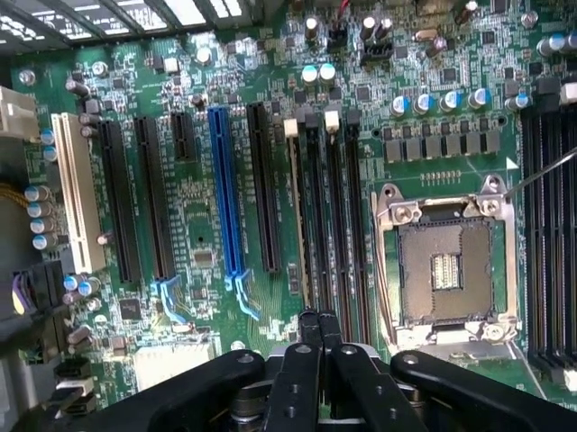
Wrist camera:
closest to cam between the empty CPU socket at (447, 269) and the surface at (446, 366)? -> the surface at (446, 366)
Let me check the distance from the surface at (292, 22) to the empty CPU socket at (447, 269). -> about 15.7 cm
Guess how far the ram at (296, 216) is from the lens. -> about 19.5 cm
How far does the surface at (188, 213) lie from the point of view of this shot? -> about 20.0 cm
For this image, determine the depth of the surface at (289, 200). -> about 19.6 cm
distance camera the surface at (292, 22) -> about 18.6 cm
